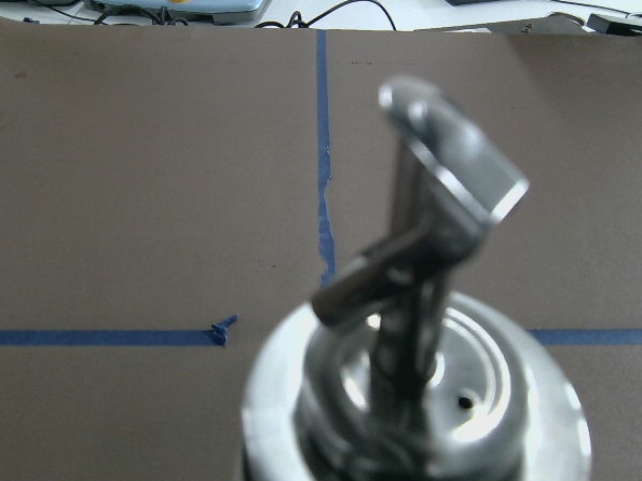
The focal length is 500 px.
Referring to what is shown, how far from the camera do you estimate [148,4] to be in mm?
765

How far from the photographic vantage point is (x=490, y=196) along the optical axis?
11.6cm

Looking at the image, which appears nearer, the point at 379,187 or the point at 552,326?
the point at 552,326

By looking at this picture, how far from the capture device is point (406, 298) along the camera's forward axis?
0.444 ft

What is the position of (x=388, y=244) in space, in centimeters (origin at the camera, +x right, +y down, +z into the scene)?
(1.8, 0.1, 12.9)

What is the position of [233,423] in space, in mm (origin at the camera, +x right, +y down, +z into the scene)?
(-42, 89, 242)

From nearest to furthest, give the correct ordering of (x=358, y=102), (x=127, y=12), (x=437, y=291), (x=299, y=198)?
(x=437, y=291), (x=299, y=198), (x=358, y=102), (x=127, y=12)

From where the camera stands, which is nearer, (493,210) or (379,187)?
(493,210)

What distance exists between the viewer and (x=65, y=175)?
0.366 meters

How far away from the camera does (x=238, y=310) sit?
288mm

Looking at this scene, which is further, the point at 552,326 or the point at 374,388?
the point at 552,326

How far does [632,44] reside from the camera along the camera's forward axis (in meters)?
0.562

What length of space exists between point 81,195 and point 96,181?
0.055 feet

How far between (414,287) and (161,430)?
0.549ft

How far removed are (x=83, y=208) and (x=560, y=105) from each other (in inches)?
16.44

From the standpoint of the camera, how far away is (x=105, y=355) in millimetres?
265

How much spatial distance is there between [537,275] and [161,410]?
235mm

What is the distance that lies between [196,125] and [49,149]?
115mm

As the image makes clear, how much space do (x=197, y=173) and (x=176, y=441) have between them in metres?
0.203

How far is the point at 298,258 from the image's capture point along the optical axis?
1.044 feet

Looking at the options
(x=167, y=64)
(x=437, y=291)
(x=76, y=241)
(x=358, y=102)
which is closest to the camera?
(x=437, y=291)

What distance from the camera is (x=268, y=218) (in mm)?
342

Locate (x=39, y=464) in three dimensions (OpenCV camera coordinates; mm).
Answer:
(-127, 101, 225)
